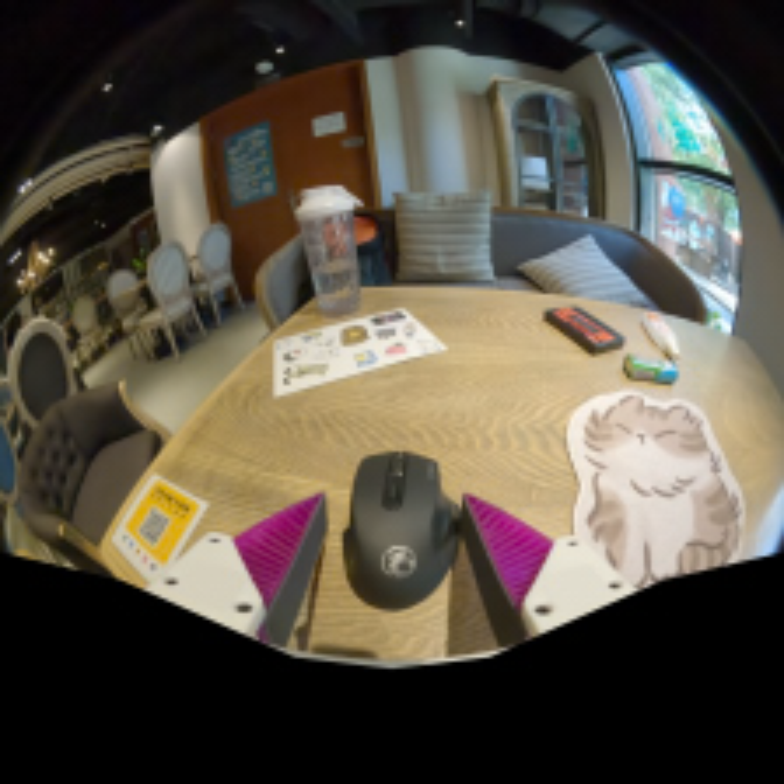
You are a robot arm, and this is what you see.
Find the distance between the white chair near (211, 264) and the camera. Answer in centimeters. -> Looks like 243.8 cm.
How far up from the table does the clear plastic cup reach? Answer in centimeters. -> It's 21.1 cm tall.
